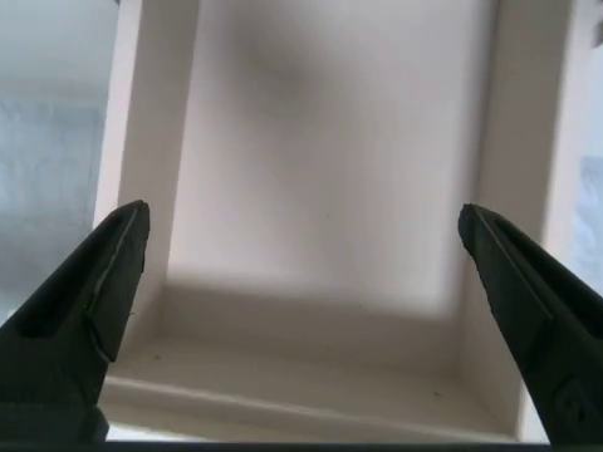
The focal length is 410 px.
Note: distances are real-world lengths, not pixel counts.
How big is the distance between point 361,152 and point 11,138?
789 millimetres

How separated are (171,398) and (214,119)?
0.273m

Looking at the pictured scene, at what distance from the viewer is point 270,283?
443mm

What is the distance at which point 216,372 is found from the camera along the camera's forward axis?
371mm

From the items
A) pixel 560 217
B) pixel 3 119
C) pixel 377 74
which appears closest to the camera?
pixel 560 217

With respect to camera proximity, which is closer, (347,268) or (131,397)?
(131,397)

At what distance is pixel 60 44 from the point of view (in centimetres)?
45.7

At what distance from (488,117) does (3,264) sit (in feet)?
3.096

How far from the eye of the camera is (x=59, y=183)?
2.697ft

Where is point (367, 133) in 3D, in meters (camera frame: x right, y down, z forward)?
(0.067, -0.096, 0.428)

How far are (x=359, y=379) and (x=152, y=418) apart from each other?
0.635 ft

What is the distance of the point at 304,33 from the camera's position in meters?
0.416

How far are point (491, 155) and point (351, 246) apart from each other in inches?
6.42

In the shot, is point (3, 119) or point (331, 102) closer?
point (331, 102)

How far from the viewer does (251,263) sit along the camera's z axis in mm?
442

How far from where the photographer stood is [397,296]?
44.0cm

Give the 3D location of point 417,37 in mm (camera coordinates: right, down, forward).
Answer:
(115, -189, 414)

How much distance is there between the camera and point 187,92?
0.423 m

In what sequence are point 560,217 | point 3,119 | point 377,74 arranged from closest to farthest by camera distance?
1. point 560,217
2. point 377,74
3. point 3,119

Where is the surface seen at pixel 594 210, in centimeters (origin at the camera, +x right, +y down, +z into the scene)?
(53.0, -2.9, 77.1)

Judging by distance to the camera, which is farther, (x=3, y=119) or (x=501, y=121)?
(x=3, y=119)

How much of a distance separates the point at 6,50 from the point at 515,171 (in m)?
0.594

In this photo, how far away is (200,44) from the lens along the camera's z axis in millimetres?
421
